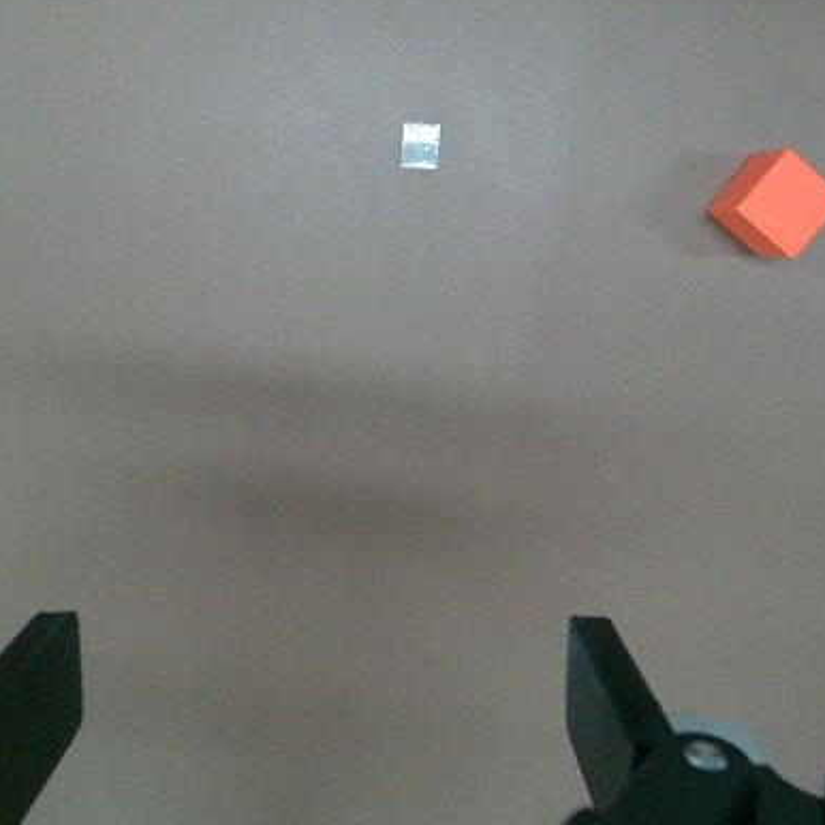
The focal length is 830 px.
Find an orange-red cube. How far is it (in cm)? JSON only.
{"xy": [779, 199], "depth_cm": 50.3}
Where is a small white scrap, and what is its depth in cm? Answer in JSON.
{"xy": [422, 139], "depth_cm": 54.6}
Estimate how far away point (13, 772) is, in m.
0.123
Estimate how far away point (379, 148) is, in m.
0.546
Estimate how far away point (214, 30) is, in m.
0.536
